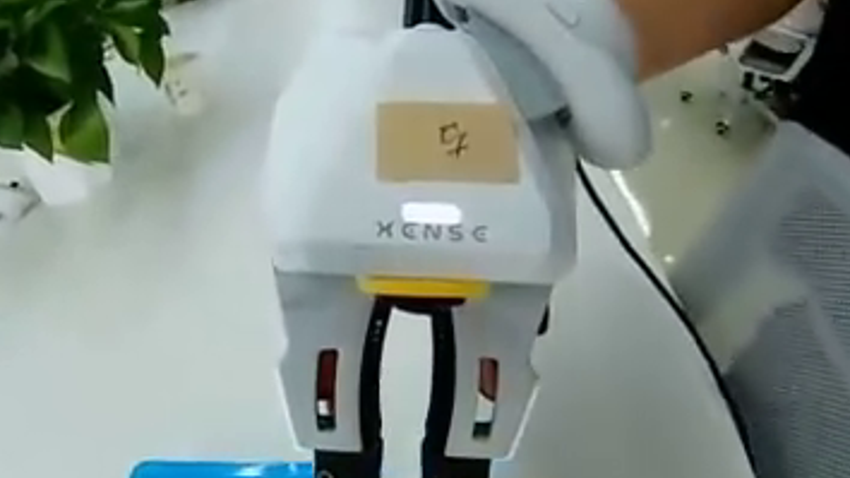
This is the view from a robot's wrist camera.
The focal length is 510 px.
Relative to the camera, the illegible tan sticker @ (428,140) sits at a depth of 0.09 metres.
